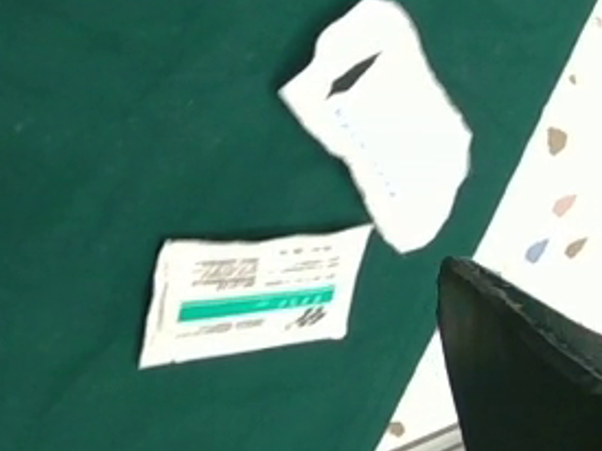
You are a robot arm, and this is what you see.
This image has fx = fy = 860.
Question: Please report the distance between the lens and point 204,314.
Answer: roughly 30.3cm

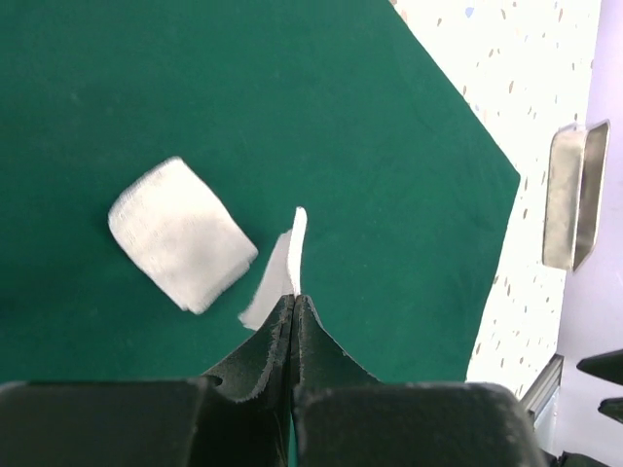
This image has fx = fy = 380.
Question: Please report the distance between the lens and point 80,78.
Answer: roughly 14.9cm

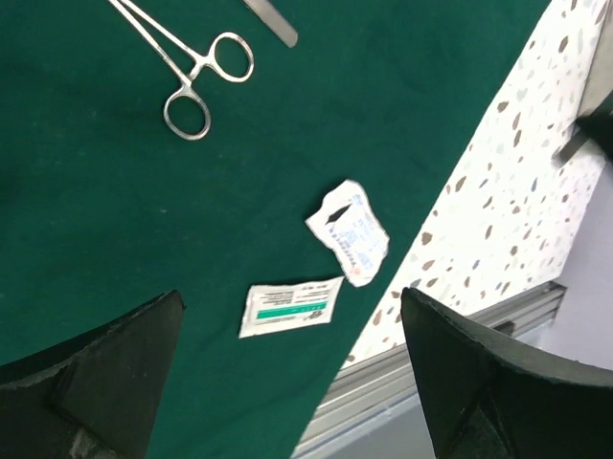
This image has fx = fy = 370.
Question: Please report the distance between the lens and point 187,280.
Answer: roughly 25.0cm

